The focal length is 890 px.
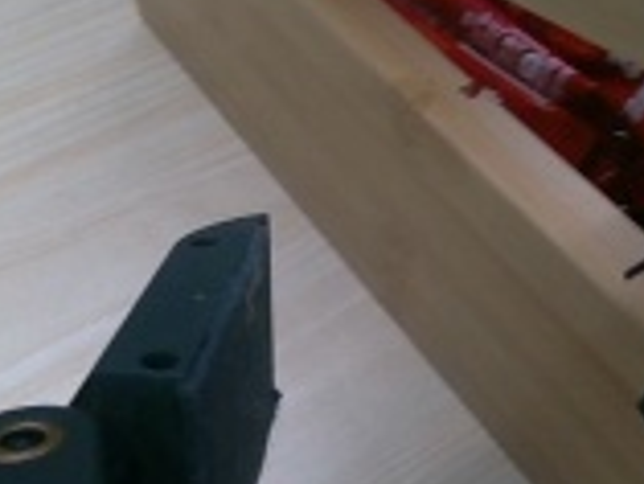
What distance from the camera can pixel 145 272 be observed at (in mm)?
226

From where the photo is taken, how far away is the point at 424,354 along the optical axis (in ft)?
0.67

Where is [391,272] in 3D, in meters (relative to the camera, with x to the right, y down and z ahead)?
(0.016, 0.007, 0.198)

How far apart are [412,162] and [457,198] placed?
0.01 metres

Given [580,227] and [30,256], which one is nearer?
[580,227]

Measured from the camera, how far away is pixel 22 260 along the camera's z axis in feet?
0.76

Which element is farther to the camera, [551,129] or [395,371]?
[395,371]

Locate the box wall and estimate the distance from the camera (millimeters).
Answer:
[408,166], 165 millimeters

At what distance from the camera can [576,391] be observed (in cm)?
14.7

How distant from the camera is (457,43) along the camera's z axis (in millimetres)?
173

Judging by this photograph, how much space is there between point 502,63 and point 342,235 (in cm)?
6.6

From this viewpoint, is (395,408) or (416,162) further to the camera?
(395,408)

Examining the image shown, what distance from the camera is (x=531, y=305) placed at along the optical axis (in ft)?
0.48

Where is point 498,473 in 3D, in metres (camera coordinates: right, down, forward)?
(0.038, 0.049, 0.186)

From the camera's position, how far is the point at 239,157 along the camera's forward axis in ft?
0.82

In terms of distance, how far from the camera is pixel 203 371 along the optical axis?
0.07 meters

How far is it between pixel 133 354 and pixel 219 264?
18 mm

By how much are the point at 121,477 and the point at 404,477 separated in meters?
0.12
